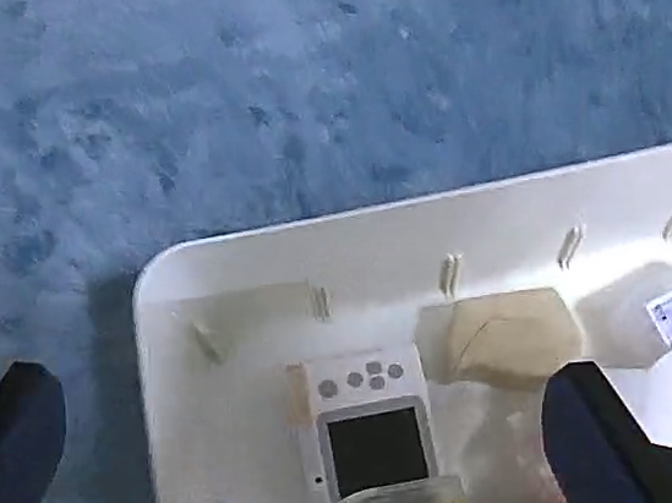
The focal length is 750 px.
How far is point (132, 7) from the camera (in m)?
0.461
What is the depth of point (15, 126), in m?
0.421
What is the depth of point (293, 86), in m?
0.419
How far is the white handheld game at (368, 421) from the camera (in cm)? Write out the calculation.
Real size ≈ 5.2 cm
Edges: (304, 437), (427, 408)
Size in pixels = √((427 − 304)² + (437 − 408)²) = 126 px
Depth = focal length × real size / size in pixels = 750 × 5.2 / 126 = 31.0 cm
